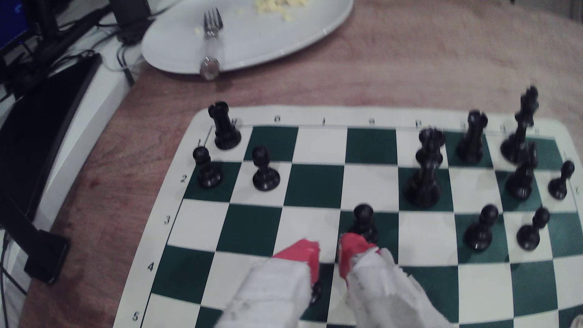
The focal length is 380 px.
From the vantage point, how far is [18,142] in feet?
1.116

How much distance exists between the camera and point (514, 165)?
0.790ft

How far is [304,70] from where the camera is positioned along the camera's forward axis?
34.0 centimetres

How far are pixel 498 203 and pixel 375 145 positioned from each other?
0.100 metres

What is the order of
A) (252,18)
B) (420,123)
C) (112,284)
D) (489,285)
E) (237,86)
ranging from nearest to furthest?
1. (489,285)
2. (112,284)
3. (420,123)
4. (237,86)
5. (252,18)

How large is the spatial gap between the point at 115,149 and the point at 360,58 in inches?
9.72

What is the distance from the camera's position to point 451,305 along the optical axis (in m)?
0.182

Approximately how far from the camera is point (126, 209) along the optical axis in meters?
0.255

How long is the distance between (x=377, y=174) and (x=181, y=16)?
0.362 metres

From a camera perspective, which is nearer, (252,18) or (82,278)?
(82,278)

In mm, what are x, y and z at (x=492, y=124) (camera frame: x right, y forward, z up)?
(152, 269, 39)

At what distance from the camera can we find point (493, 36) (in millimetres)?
357

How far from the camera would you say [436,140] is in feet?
0.668

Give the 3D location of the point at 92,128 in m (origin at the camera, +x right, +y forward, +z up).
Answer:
(-0.248, 0.366, 0.050)

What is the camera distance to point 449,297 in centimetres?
18.5

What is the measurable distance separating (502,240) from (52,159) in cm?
41.8

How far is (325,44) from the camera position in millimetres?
364

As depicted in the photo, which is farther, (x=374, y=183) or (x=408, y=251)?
(x=374, y=183)

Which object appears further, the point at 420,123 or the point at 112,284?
the point at 420,123

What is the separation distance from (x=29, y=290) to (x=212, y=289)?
179 millimetres

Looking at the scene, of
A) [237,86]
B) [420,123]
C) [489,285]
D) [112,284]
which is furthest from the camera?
[237,86]

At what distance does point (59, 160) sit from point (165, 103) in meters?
0.142

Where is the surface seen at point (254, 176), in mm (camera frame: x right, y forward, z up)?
(-34, 251, -3)
